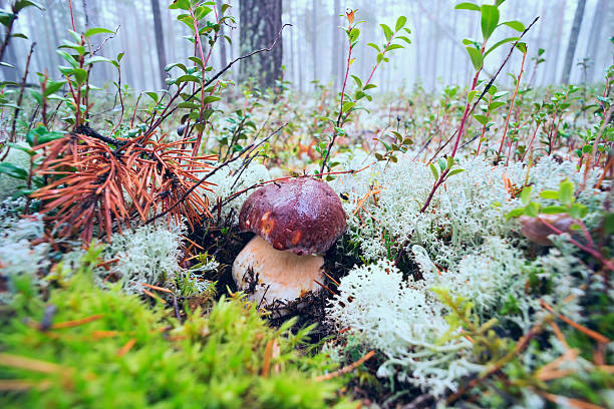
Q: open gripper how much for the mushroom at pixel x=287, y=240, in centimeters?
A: 6.5 centimeters
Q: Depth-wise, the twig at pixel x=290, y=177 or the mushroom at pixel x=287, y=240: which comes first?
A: The mushroom
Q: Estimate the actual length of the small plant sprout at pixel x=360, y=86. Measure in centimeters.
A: 13.7 centimeters
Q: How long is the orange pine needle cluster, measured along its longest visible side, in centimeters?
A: 10.3 centimeters
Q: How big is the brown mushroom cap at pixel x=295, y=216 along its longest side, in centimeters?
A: 6.9 centimeters
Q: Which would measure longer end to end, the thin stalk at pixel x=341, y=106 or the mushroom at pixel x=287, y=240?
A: The thin stalk
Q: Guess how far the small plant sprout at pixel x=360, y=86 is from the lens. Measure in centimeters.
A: 27.3 centimeters
